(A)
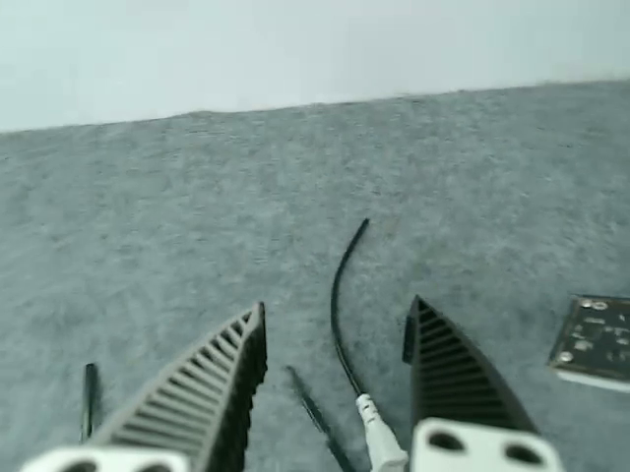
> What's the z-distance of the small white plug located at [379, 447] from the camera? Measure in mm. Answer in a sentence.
As far as I can tell, the small white plug located at [379, 447] is 216 mm from the camera.
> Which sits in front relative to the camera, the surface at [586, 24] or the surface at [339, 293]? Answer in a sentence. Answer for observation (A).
Out of the surface at [586, 24] and the surface at [339, 293], closest to the camera is the surface at [339, 293].
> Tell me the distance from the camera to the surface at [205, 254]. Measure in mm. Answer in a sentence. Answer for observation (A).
From the lens, the surface at [205, 254] is about 307 mm away.
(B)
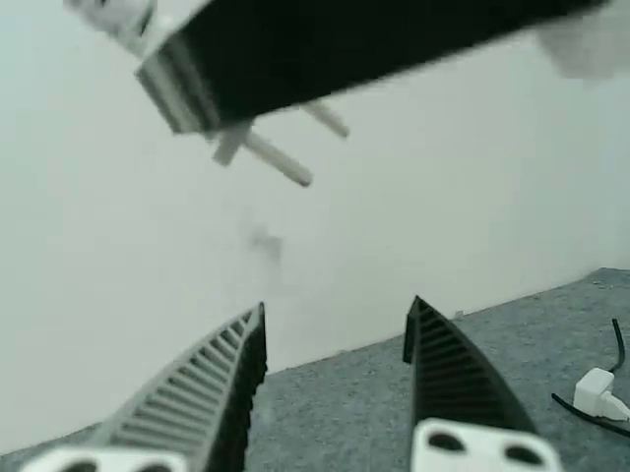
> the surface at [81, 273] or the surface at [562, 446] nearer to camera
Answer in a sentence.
Between the surface at [562, 446] and the surface at [81, 273], the nearer to the camera turns out to be the surface at [562, 446].
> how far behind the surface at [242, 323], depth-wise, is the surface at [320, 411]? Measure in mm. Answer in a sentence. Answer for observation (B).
Behind the surface at [242, 323], at a greater camera distance, sits the surface at [320, 411], by 366 mm.
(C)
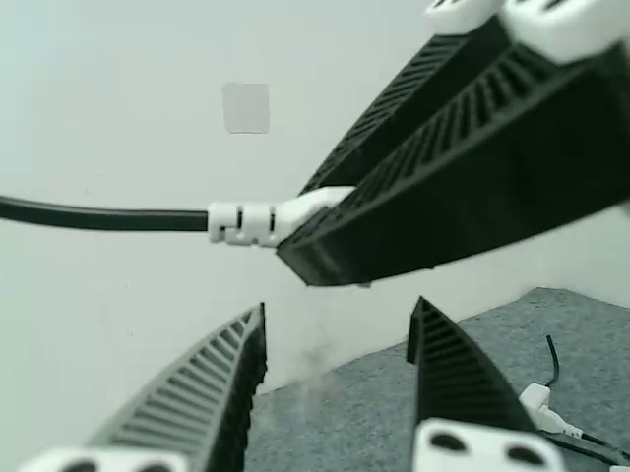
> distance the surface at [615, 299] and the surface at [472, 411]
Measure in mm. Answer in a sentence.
Measured point to point, the surface at [615, 299] and the surface at [472, 411] are 884 mm apart.
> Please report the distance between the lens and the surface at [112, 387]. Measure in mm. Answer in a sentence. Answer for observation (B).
The depth of the surface at [112, 387] is 506 mm.
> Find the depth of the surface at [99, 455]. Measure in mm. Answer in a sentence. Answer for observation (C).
The z-distance from the camera to the surface at [99, 455] is 75 mm.
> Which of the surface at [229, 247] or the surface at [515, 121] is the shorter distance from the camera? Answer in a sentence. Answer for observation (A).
From the camera's viewpoint, the closer of the surface at [229, 247] and the surface at [515, 121] is the surface at [229, 247].
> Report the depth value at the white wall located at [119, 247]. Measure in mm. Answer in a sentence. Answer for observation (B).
Along the camera's viewing axis, the white wall located at [119, 247] is 484 mm out.
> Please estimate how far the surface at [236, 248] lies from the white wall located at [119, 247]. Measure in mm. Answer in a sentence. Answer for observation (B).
The estimated distance from the white wall located at [119, 247] to the surface at [236, 248] is 127 mm.
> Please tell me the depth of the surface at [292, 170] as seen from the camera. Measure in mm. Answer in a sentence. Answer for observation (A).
Looking through the camera, the surface at [292, 170] is about 348 mm away.
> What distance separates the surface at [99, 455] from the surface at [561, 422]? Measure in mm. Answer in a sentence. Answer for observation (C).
A string stretched from the surface at [99, 455] to the surface at [561, 422] would measure 478 mm.
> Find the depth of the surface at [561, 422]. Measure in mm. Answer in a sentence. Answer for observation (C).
The surface at [561, 422] appears at a camera distance of 434 mm.
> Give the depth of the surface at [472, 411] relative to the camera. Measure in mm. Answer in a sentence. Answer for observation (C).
The camera sees the surface at [472, 411] at a depth of 82 mm.
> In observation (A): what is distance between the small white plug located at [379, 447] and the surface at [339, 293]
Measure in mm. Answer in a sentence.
The small white plug located at [379, 447] and the surface at [339, 293] sit about 96 mm from each other.
